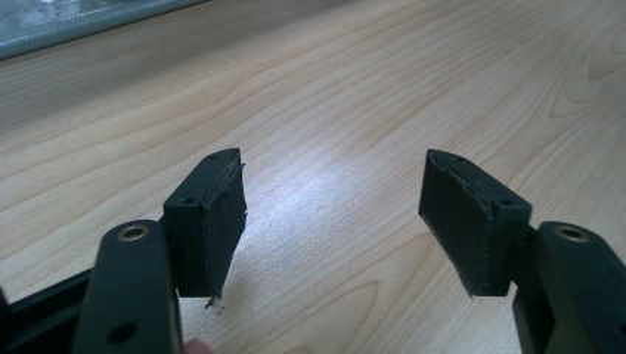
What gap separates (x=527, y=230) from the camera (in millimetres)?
75

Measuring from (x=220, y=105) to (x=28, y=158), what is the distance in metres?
0.087

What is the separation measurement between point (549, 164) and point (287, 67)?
17.2cm

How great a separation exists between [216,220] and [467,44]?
0.788 ft

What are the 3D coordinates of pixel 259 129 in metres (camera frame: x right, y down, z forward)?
(-0.028, -0.025, 0.169)

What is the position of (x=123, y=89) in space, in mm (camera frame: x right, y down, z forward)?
(-99, -46, 165)

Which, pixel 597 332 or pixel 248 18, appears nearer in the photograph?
pixel 597 332

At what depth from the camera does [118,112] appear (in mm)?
158

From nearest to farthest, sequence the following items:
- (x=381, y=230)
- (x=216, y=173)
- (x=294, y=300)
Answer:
(x=216, y=173) → (x=294, y=300) → (x=381, y=230)

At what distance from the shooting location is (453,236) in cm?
9.1

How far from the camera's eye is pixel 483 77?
22.5cm

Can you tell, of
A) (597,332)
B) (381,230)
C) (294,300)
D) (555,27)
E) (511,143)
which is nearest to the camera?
(597,332)

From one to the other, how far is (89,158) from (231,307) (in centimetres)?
9.3

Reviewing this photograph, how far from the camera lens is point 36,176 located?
136 mm

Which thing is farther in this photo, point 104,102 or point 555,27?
point 555,27

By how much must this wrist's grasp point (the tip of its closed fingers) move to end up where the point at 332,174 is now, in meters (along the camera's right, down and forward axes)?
(0.005, 0.003, 0.056)

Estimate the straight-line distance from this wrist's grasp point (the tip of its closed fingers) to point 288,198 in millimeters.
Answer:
50

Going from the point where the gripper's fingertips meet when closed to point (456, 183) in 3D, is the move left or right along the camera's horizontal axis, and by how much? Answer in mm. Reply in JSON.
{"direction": "right", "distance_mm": 35}

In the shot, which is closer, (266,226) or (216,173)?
(216,173)

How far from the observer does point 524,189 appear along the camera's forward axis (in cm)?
18.2

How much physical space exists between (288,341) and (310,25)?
191 millimetres

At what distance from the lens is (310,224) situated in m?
0.149

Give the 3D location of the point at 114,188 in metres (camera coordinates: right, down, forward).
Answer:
(-0.087, 0.005, 0.140)

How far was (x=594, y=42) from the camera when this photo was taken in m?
0.277

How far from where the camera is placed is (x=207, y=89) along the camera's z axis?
175 mm

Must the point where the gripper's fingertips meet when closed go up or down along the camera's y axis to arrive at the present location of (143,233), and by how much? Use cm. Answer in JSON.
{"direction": "down", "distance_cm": 1.7}

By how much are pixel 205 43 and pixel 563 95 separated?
0.822 feet
